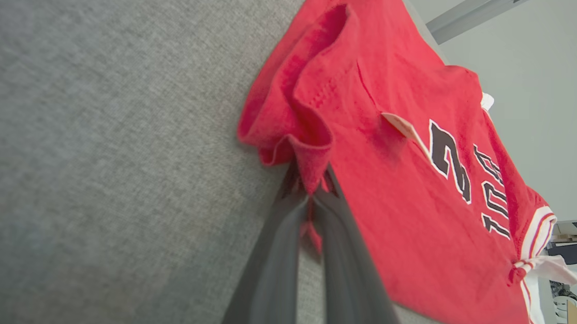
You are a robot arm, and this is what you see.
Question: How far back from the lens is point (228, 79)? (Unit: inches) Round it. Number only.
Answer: 4

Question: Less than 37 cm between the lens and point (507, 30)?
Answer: no

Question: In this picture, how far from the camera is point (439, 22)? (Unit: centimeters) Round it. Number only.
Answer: 57

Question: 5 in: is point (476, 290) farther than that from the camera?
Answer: yes

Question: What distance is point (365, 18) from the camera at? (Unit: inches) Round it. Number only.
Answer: 6

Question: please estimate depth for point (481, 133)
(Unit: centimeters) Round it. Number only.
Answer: 26

